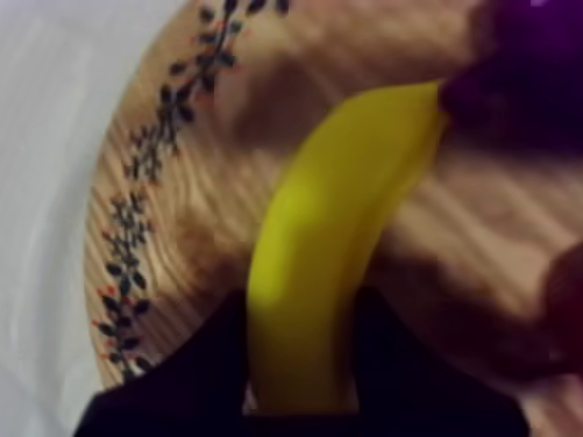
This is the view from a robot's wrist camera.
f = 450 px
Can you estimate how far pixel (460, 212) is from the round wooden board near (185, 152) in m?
About 0.098 metres, straight-line.
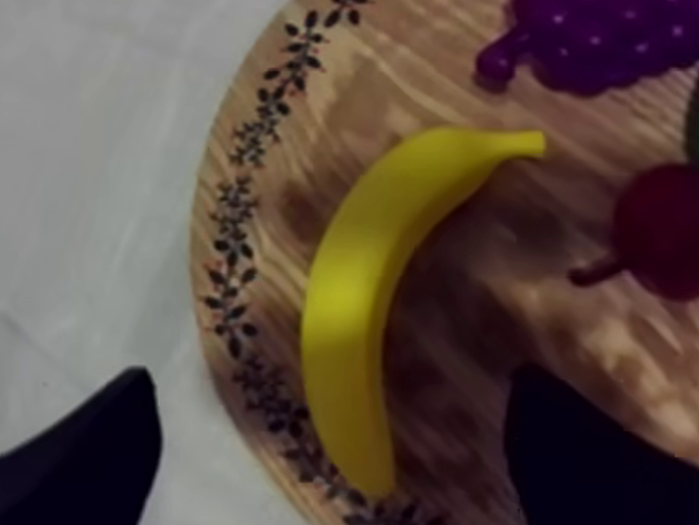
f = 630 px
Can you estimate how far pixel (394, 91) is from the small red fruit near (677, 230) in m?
About 0.129 metres, straight-line.
